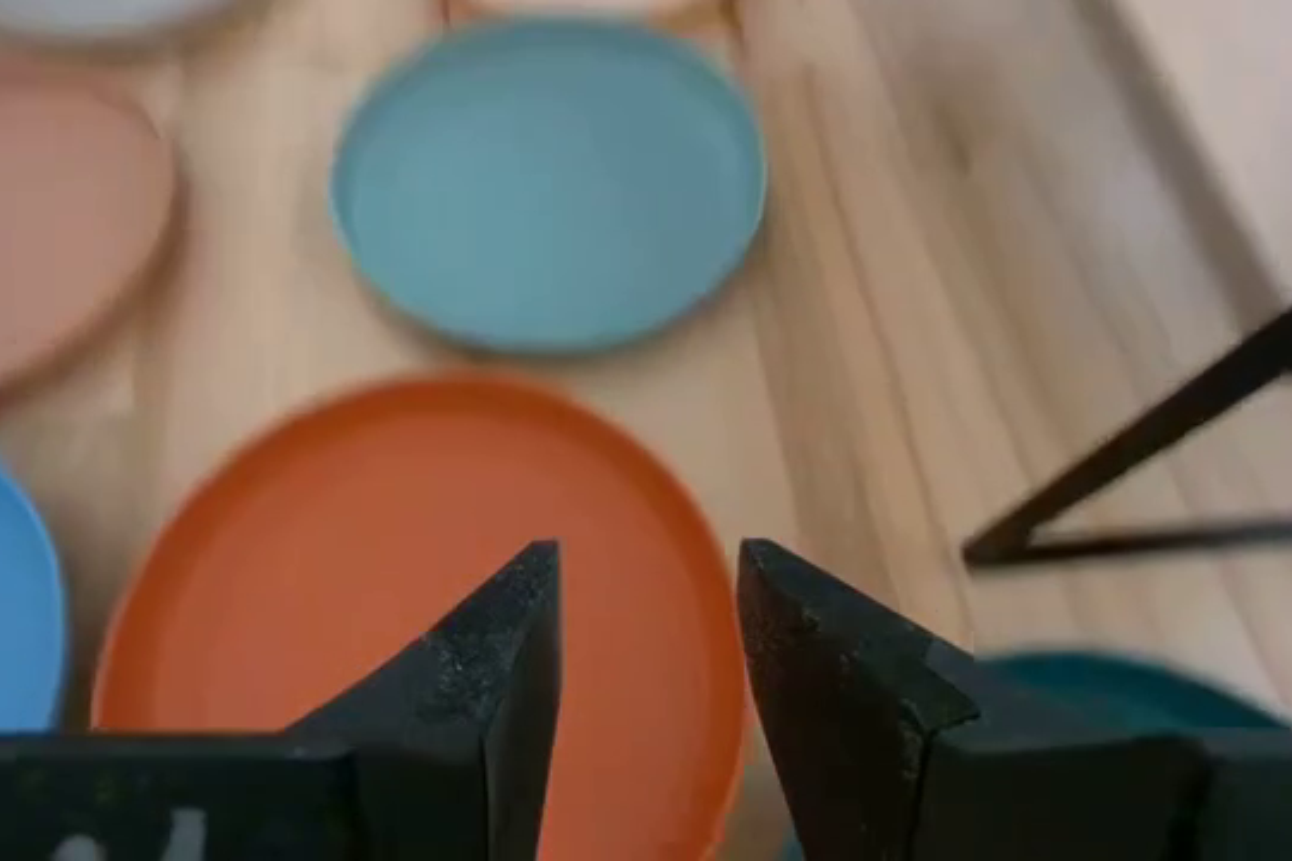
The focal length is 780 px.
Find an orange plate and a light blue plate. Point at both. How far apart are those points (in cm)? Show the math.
Orange plate: at (376, 505), depth ≈ 27.4 cm
Light blue plate: at (551, 171), depth ≈ 34.5 cm
Gap across the image ≈ 15.4 cm
Depth gap = 34.5 - 27.4 = 7.1 cm
Distance = √(gap across the image² + depth gap²) = √(15.4² + 7.1²) = 17.0 cm
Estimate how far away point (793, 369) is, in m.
0.304
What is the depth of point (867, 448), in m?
0.290
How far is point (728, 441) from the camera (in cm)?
29.1
